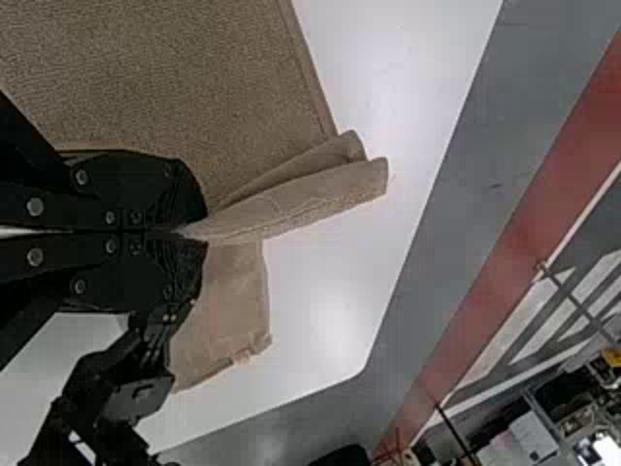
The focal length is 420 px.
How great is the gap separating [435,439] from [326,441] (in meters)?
3.056

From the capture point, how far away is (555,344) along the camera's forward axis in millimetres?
5693

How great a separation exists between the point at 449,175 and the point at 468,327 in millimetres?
2177

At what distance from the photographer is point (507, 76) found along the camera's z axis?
1633mm

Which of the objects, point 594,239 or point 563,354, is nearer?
point 594,239

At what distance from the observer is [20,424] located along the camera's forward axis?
0.590 meters

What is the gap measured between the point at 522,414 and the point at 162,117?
9.161 metres

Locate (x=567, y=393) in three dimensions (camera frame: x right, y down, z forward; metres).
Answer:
(5.010, 3.130, 7.714)

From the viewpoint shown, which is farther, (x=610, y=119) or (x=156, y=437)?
(x=610, y=119)

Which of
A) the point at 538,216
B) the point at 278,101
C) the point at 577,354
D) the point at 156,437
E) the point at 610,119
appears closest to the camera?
the point at 278,101

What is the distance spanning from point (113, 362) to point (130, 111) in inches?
9.25

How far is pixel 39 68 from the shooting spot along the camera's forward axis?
0.967 ft

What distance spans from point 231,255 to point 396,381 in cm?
378.0

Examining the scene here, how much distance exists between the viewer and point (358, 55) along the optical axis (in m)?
0.385

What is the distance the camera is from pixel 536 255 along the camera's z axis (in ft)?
10.304

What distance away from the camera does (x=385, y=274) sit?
2.242 feet

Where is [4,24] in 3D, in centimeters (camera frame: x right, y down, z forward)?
(-18.7, -12.9, 27.5)

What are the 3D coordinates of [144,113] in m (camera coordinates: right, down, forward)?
(-0.128, -0.093, 0.338)

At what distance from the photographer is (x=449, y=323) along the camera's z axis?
11.230ft

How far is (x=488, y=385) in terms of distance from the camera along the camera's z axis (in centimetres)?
561.5

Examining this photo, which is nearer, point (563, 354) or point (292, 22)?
point (292, 22)

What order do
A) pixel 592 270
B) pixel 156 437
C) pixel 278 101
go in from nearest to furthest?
pixel 278 101 → pixel 156 437 → pixel 592 270

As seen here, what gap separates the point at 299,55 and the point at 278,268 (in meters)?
0.289
